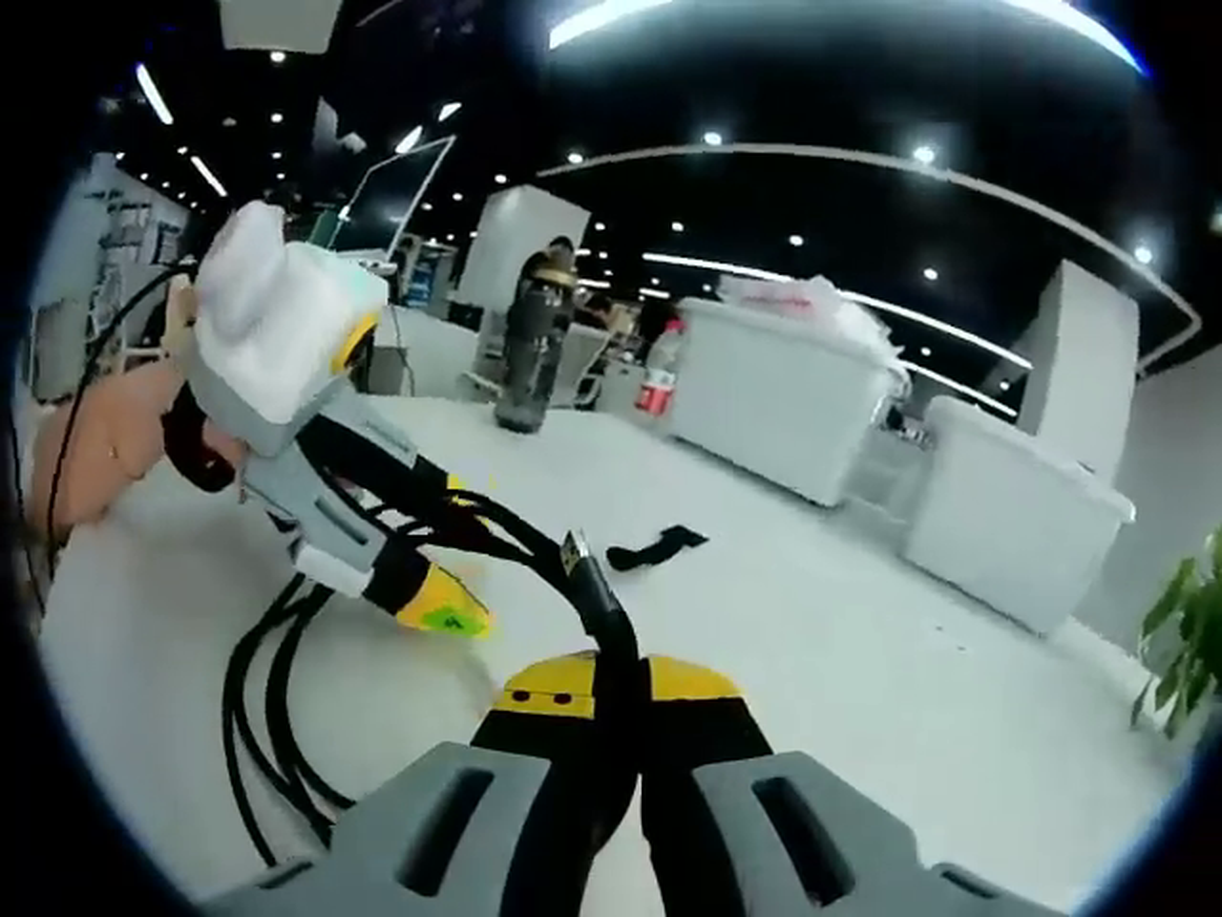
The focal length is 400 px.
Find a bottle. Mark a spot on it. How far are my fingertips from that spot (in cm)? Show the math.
Where the fingertips would meet: at (665, 624), depth ~ 12.8 cm
Bottle: at (655, 396), depth ~ 79.9 cm
Forward = object depth - fingertip depth = 79.9 - 12.8 = 67.1 cm
Right of the fingertips ~ 3.6 cm
Down from the fingertips ~ -18.1 cm
Distance = sqrt(forward**2 + right**2 + down**2) = sqrt(67.1**2 + 3.6**2 + (-18.1)**2) = 69.6 cm
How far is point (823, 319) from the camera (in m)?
0.583
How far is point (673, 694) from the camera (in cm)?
8.0
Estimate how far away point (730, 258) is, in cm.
471.1
